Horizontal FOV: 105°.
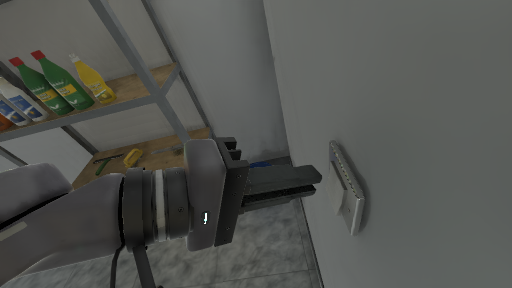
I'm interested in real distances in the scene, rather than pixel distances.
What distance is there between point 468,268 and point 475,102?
0.246 feet

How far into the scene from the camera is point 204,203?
16.7 centimetres

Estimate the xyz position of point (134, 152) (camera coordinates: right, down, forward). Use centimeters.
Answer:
(-91.3, 6.4, 150.0)

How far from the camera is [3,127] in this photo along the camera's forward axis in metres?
1.01

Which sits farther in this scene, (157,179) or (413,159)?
(157,179)

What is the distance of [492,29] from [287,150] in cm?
169.6

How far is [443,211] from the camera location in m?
0.10

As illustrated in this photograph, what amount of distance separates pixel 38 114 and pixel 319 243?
1.42 metres

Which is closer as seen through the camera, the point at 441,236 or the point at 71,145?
the point at 441,236

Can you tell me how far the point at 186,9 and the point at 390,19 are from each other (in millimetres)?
1192

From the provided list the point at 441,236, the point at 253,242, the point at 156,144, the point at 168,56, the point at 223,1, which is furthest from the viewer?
the point at 156,144

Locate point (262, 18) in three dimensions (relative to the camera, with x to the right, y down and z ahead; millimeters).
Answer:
(35, -673, 1070)

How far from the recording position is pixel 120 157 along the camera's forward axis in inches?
58.40

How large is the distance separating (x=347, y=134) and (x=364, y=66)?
3.19 inches

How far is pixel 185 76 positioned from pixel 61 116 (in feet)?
2.10

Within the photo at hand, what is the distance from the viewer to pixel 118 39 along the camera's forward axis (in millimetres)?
743

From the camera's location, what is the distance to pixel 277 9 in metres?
0.54

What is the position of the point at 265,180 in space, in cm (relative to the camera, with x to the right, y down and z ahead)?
(1.0, 3.8, 20.5)

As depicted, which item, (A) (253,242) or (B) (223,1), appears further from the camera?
(A) (253,242)

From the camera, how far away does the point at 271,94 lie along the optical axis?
137.4 centimetres

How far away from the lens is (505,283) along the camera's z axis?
0.07 metres

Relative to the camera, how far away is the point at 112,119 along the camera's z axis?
1436 millimetres

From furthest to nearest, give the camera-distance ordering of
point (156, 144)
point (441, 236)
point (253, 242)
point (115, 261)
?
point (156, 144) > point (253, 242) > point (115, 261) > point (441, 236)
